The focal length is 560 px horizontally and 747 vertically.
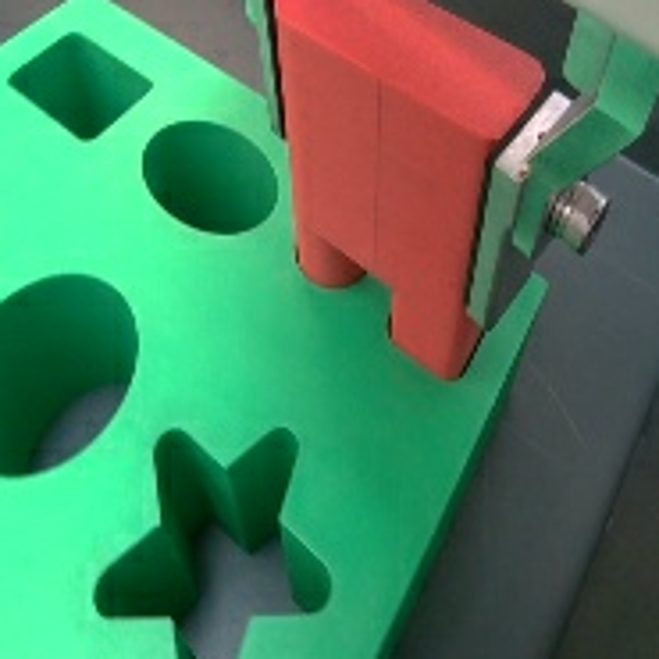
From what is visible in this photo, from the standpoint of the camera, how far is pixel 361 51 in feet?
0.38

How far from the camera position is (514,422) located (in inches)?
8.42

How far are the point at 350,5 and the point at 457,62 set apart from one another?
2.7 cm

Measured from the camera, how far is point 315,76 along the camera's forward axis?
0.406 ft

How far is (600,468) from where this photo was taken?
0.20 meters

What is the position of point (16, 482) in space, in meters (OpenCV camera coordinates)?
(-0.084, 0.031, 0.154)

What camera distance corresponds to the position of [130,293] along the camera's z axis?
183 mm

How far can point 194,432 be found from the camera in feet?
0.52

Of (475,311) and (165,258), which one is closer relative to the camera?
(475,311)

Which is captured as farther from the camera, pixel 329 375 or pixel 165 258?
pixel 165 258

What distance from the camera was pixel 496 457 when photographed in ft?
0.68

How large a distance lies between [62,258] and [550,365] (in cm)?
18.6

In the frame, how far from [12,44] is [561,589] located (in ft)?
0.89

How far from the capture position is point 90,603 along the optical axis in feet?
0.46

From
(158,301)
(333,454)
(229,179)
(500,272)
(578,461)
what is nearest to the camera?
(500,272)

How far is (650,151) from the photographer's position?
0.889 feet

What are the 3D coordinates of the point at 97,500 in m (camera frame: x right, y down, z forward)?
(-0.061, 0.034, 0.152)

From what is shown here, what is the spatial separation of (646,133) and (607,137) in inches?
8.54

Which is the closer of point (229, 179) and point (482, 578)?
point (482, 578)

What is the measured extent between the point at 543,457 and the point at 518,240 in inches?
4.59

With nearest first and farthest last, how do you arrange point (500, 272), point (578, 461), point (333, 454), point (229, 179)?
point (500, 272) → point (333, 454) → point (578, 461) → point (229, 179)

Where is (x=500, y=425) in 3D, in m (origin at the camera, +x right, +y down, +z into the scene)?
(0.067, 0.028, 0.214)

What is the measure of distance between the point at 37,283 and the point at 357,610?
0.13 metres
